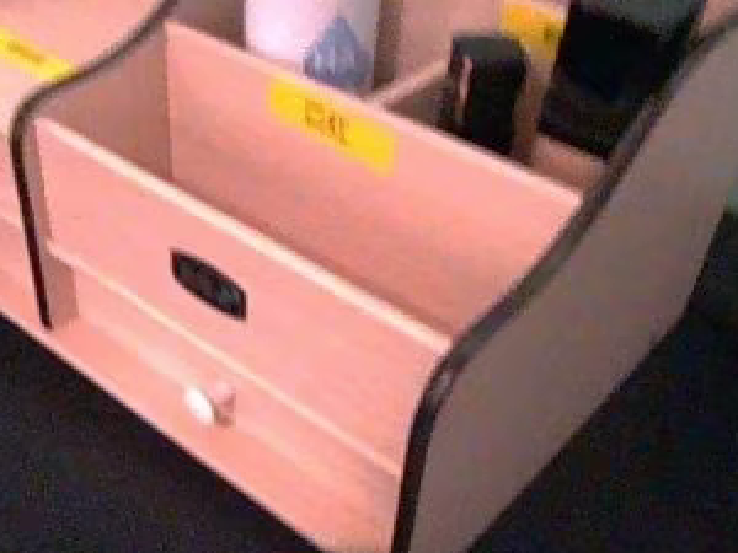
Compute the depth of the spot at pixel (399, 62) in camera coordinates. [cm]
The spot at pixel (399, 62) sits about 34.9 cm away.
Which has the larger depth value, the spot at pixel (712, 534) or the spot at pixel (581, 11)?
The spot at pixel (712, 534) sits farther back.
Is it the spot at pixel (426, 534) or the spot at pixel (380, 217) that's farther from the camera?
That's the spot at pixel (380, 217).
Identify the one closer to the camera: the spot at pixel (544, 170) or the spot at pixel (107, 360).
The spot at pixel (544, 170) is closer.
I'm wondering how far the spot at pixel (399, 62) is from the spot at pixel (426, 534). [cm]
Close to 17.2 cm.
